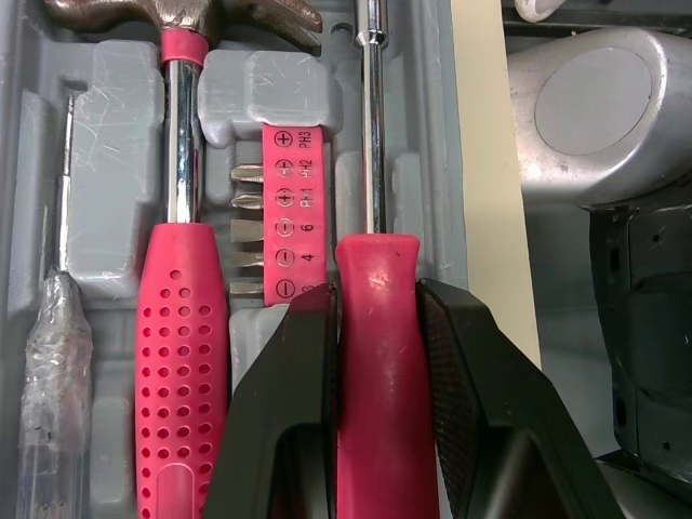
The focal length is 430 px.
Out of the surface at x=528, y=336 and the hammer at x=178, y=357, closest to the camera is the hammer at x=178, y=357.
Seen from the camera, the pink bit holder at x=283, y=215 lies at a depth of 111 mm.
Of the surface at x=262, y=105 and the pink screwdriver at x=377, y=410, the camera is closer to the pink screwdriver at x=377, y=410.
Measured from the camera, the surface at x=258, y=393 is 63 mm away.
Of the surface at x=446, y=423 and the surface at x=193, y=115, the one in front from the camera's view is the surface at x=446, y=423.
